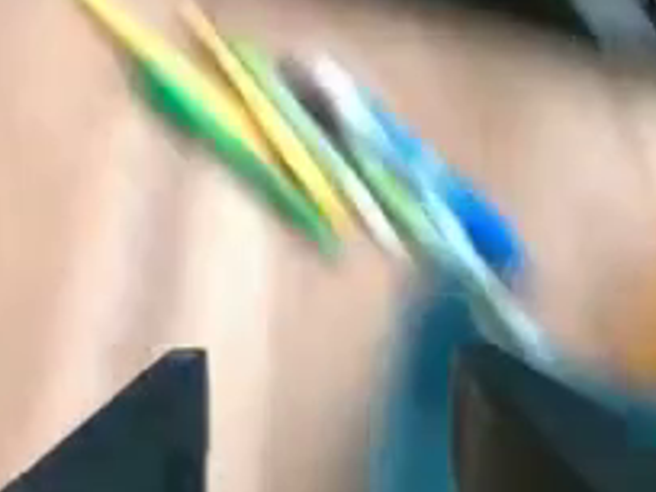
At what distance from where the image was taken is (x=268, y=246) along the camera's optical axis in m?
0.45

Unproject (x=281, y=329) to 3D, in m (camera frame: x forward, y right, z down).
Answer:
(0.422, -0.020, 0.034)

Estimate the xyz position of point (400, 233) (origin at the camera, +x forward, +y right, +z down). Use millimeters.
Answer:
(481, 31, -6)

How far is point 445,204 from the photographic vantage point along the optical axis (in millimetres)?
493

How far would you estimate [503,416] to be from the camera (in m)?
0.09

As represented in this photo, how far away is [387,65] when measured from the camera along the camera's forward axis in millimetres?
569

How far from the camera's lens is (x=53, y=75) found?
475mm

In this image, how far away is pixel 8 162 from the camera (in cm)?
43.0

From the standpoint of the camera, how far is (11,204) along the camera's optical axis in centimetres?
41.6

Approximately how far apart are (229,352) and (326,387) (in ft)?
0.13

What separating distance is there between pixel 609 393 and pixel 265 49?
254 millimetres

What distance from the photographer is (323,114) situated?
513mm

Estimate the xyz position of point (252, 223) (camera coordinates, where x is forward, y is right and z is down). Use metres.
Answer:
(0.456, -0.035, -0.010)

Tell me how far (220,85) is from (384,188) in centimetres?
9.5

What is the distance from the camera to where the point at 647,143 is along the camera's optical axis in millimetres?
601
